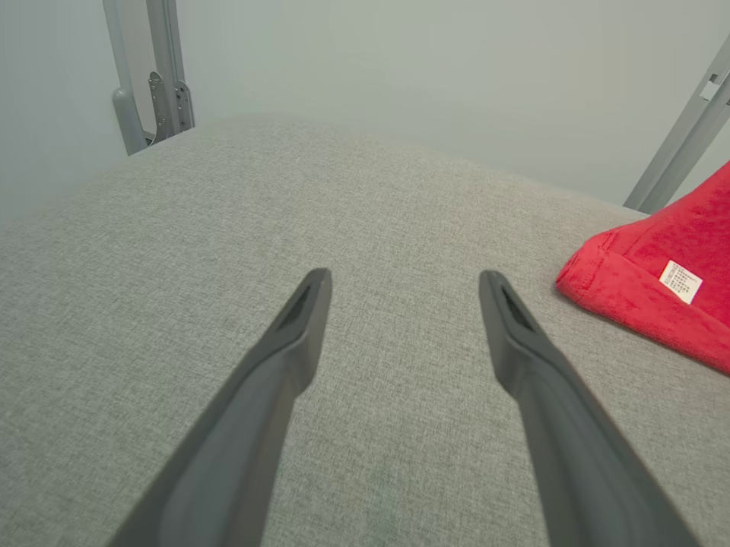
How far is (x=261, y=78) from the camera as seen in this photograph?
2.518 feet

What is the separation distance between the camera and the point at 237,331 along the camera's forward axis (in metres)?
0.208

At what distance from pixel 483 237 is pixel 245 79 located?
713 millimetres

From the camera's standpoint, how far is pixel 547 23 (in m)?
0.551

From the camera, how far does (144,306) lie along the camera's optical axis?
21.4 cm

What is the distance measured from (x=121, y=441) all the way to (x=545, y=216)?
35.1 centimetres

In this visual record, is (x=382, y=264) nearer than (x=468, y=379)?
No

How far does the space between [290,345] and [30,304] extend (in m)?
0.211

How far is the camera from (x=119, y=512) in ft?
0.495

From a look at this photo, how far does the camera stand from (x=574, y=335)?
22.8 cm

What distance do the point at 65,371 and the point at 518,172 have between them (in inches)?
28.63

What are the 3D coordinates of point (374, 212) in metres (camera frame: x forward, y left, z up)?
(0.302, -0.008, 0.051)

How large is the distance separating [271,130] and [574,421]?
0.424 metres

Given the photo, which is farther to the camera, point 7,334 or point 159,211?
point 159,211

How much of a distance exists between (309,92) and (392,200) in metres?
0.547

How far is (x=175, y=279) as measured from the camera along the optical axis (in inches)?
9.02

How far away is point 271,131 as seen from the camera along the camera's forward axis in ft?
1.360

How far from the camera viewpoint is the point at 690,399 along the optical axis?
0.202 metres

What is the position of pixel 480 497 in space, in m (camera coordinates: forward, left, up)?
(0.162, -0.051, -0.099)

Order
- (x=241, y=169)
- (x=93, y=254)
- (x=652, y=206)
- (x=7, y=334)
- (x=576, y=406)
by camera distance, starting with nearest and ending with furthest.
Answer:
(x=576, y=406)
(x=7, y=334)
(x=93, y=254)
(x=241, y=169)
(x=652, y=206)

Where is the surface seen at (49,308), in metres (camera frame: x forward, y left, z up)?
(0.208, 0.173, -0.019)

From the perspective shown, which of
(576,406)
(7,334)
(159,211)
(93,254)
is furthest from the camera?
(159,211)

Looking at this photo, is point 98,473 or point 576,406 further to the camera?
point 98,473
